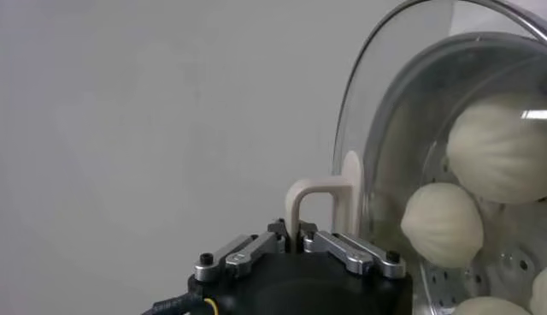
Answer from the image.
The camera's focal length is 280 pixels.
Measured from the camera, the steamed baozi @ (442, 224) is 24.1cm away.
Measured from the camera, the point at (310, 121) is 50.0cm away.
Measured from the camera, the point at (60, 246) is 53.4cm away.
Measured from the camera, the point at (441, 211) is 24.4cm away.
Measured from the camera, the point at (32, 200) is 52.3cm away.
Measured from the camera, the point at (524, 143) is 16.7cm away.
